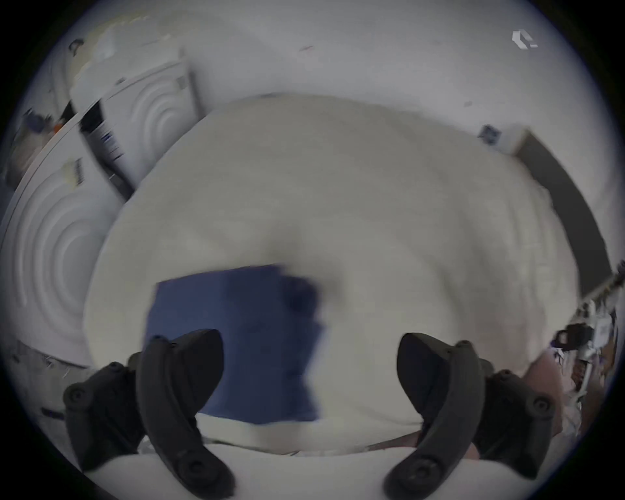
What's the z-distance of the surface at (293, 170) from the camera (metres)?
approx. 0.360 m
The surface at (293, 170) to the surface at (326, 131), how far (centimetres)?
approx. 21.9 cm
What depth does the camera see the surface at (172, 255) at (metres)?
approx. 0.262 m
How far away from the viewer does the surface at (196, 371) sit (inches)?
approx. 2.4 in
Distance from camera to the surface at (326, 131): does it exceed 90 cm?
no
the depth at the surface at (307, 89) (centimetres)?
approx. 72.1 cm
